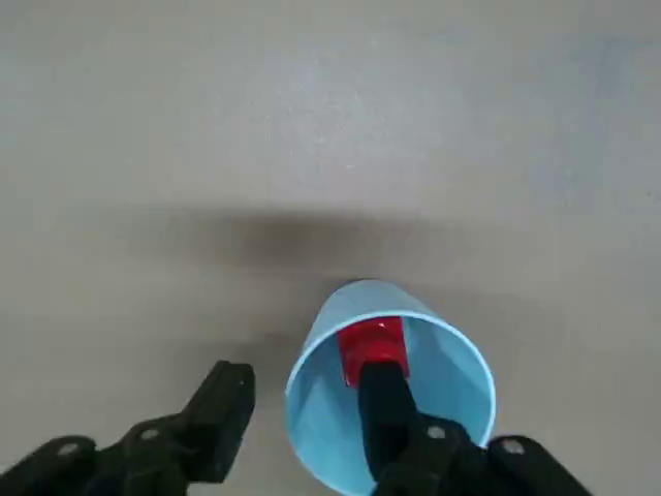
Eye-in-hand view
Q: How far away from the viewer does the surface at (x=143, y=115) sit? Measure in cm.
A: 19.8cm
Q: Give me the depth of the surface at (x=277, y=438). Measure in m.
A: 0.235m
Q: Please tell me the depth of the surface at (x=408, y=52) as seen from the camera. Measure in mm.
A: 197mm
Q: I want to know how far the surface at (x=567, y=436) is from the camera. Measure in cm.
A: 24.0cm
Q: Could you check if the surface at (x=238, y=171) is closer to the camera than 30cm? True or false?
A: true
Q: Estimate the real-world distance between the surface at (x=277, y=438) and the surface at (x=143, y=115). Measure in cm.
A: 19.2cm
